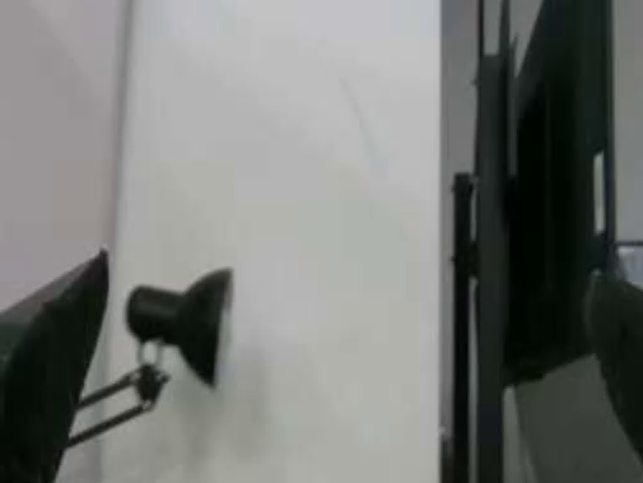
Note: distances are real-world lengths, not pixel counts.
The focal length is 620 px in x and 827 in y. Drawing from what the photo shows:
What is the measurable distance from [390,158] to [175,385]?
1.398ft

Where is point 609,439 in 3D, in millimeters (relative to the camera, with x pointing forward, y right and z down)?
(1834, 844, 437)

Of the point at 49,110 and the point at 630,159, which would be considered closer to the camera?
the point at 49,110

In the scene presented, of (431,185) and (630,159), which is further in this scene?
(630,159)

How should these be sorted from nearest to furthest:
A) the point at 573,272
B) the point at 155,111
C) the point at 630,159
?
the point at 573,272 < the point at 155,111 < the point at 630,159

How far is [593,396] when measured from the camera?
1.843 m

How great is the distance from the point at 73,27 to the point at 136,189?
9.29 inches

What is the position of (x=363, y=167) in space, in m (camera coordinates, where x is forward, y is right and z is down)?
(0.980, 0.063, -0.085)

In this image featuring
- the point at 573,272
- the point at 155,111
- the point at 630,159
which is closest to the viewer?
the point at 573,272

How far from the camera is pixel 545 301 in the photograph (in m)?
0.978

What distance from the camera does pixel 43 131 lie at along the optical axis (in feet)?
3.352

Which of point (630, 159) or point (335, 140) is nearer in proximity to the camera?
point (335, 140)

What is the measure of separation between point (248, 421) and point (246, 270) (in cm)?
17.5

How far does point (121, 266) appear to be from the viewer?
100.1 centimetres

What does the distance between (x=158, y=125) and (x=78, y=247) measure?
0.200 metres

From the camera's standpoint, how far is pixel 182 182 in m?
1.013

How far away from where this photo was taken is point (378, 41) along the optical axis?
1.014 m

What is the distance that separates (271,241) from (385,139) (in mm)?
213

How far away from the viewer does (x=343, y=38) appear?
40.31 inches

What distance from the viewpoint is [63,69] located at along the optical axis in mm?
1036

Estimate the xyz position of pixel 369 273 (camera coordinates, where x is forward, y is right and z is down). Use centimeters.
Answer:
(94.9, 7.2, 3.7)

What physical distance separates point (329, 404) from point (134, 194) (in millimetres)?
413

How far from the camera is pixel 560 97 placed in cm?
99.1
